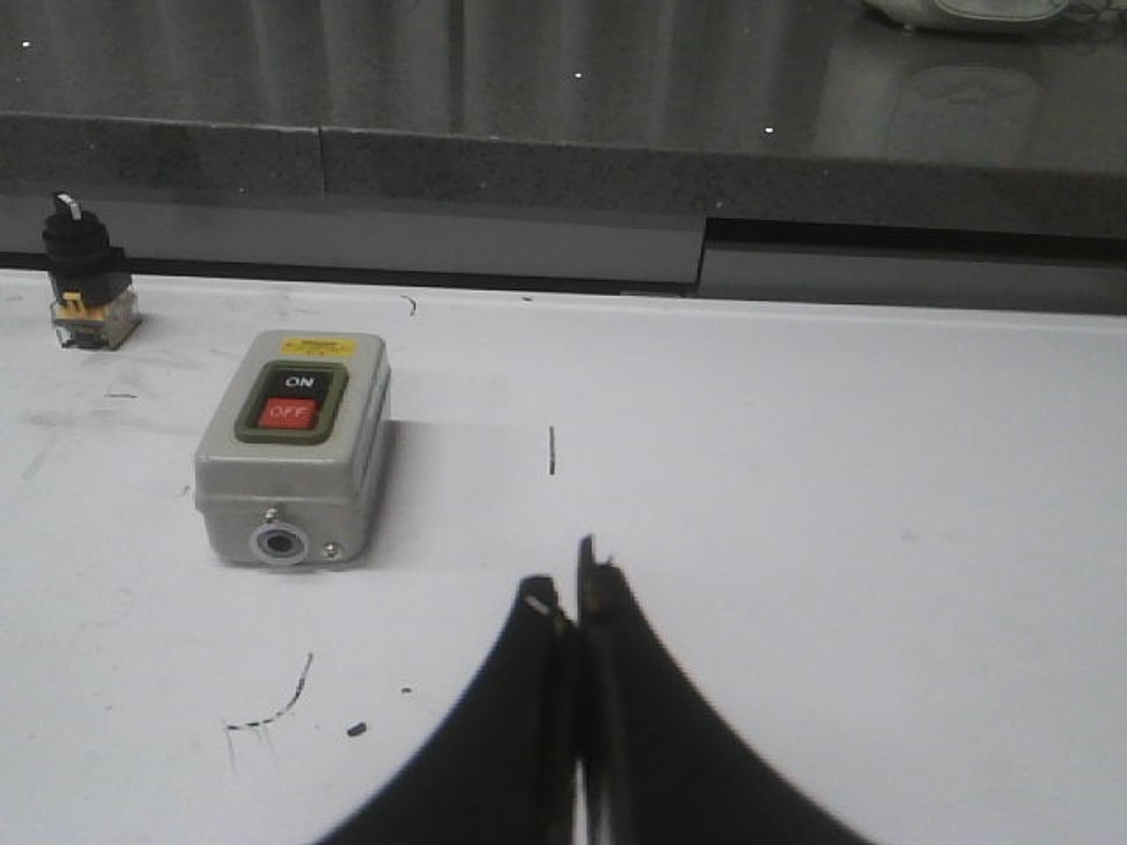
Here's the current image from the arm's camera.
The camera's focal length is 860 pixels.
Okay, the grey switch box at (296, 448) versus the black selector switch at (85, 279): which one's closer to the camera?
the grey switch box
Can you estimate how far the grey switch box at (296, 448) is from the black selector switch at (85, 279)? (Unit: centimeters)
20.1 centimeters
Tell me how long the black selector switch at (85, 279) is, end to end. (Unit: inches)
2.7 inches
